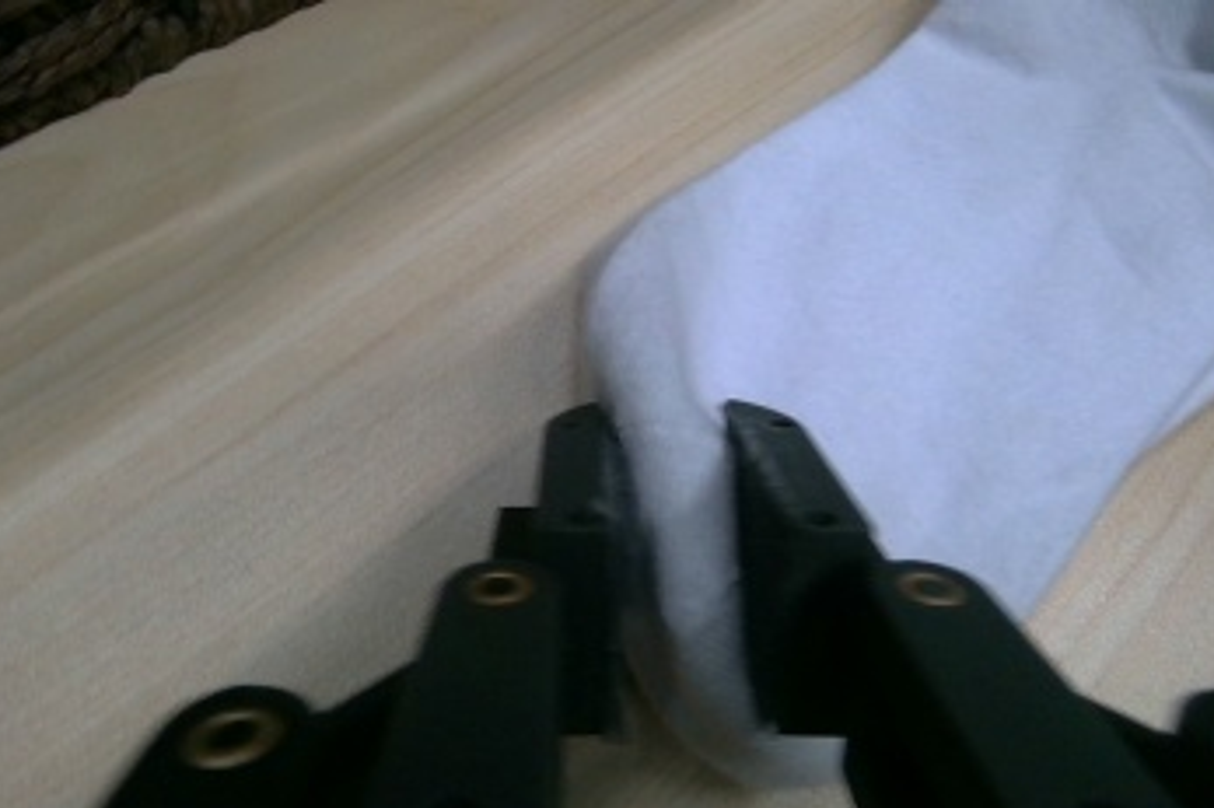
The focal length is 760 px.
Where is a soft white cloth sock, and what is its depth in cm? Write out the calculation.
Location: (995, 264)
Endpoints: (768, 140), (1093, 520)
Size in pixels = √((1093 - 768)² + (520 - 140)²) = 500 px
Physical size ≈ 8.0 cm
Depth = focal length × physical size / size in pixels = 760 × 8.0 / 500 = 12.2 cm
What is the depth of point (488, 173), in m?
0.14
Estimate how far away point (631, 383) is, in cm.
9.6
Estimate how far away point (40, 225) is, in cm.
12.3
